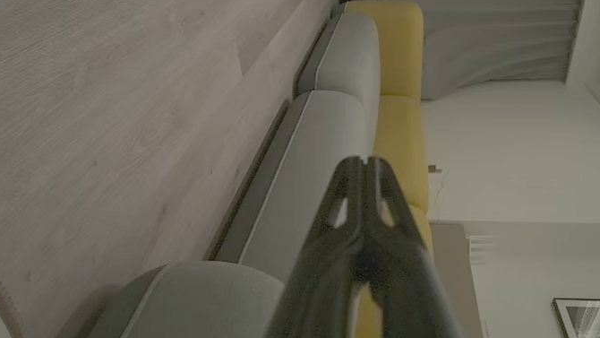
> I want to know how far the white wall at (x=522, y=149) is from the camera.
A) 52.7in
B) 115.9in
B)
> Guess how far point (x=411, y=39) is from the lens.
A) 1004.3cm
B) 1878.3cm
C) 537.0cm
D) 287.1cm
D)
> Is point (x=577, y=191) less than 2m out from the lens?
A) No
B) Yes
A)
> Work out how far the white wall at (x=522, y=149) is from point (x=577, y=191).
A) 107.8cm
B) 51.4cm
B)
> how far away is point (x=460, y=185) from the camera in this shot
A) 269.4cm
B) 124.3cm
A)
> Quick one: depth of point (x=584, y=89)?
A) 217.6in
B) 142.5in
B)
